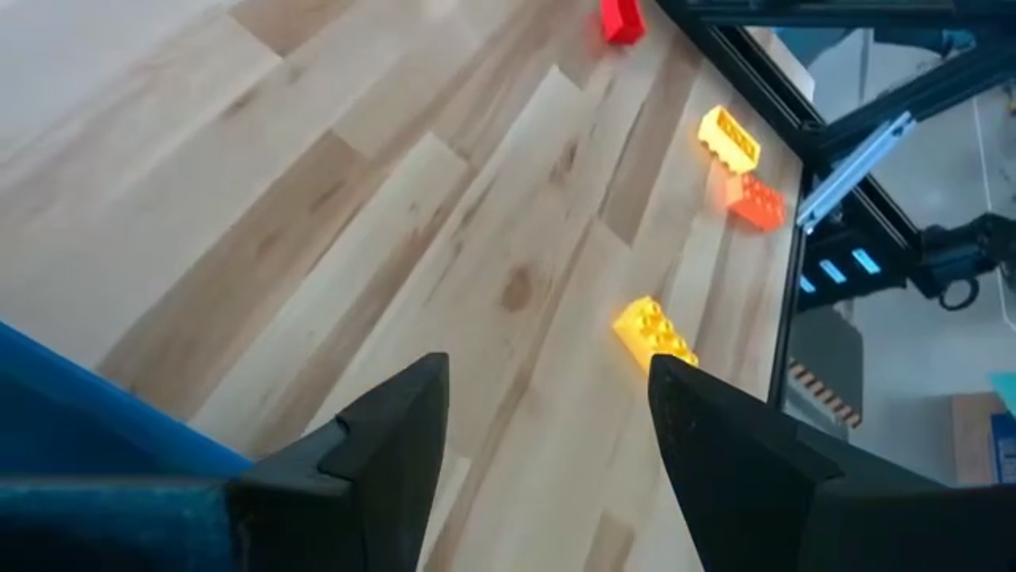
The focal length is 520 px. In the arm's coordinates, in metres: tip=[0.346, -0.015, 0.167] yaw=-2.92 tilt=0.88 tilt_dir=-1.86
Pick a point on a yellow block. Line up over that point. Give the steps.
Yellow block: at (643, 328)
Where the gripper would land: (346, 448)
Offset right in the picture: about 0.189 m
Offset up in the picture: about 0.089 m
Picture right, in the arm's axes = (cos(yaw), sin(yaw)) = (cos(-2.92), sin(-2.92)) = (-0.976, -0.220)
Picture up, in the arm's axes = (-sin(yaw), cos(yaw)) = (0.220, -0.976)
Move = offset right * picture right + offset up * picture up = 0.189 * (-0.976, -0.220) + 0.089 * (0.220, -0.976) = (-0.165, -0.128) m
Target = tip + move = (0.346, -0.015) + (-0.165, -0.128) = (0.181, -0.143) m
Length of the move = sqrt((-0.165)^2 + (-0.128)^2) = 0.209 m
Lined up before moving (within 0.02 m)? 0.209 >= 0.02, so no
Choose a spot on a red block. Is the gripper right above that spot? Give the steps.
Red block: at (753, 199)
Where the gripper would land: (346, 448)
Offset right in the picture: about 0.345 m
Offset up in the picture: about 0.242 m
Picture right, in the arm's axes = (cos(yaw), sin(yaw)) = (cos(-2.92), sin(-2.92)) = (-0.976, -0.220)
Picture up, in the arm's axes = (-sin(yaw), cos(yaw)) = (0.220, -0.976)
Move = offset right * picture right + offset up * picture up = 0.345 * (-0.976, -0.220) + 0.242 * (0.220, -0.976) = (-0.283, -0.312) m
Target = tip + move = (0.346, -0.015) + (-0.283, -0.312) = (0.063, -0.327) m
Length of the move = sqrt((-0.283)^2 + (-0.312)^2) = 0.421 m
Lined up (within 0.02 m)? 0.421 >= 0.02, so no
